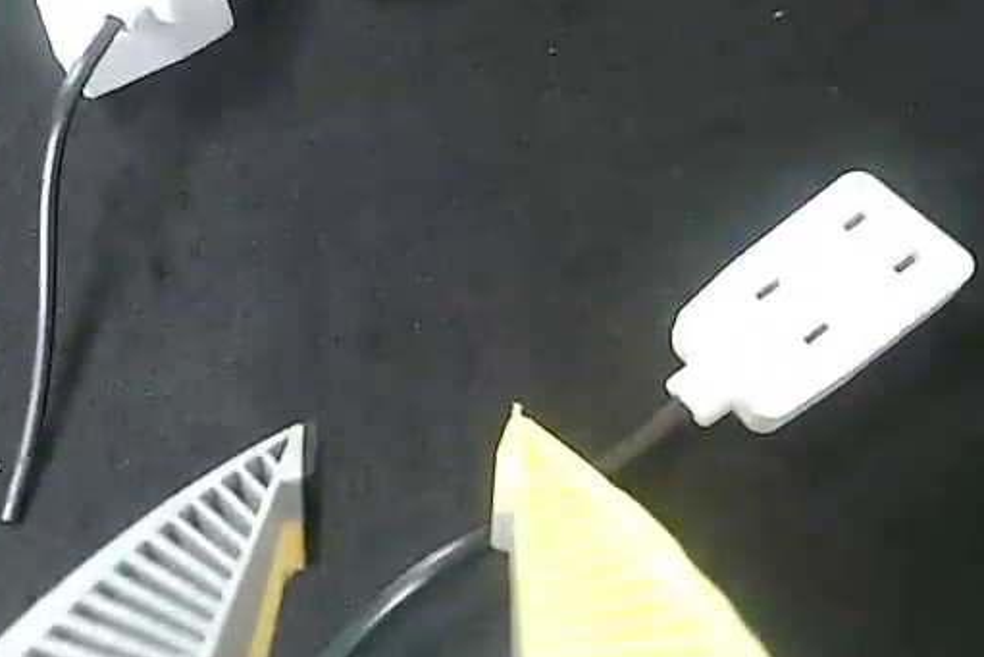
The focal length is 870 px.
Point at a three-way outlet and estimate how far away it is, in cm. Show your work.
Location: (825, 301)
Edges: (682, 405), (923, 216)
Size in pixels = sqrt((923 - 682)**2 + (405 - 216)**2) = 306 px
Physical size ~ 5.2 cm
Depth = focal length * physical size / size in pixels = 870 * 5.2 / 306 = 14.8 cm
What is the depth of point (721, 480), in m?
0.160
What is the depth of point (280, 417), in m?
0.184
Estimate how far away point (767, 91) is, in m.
0.182
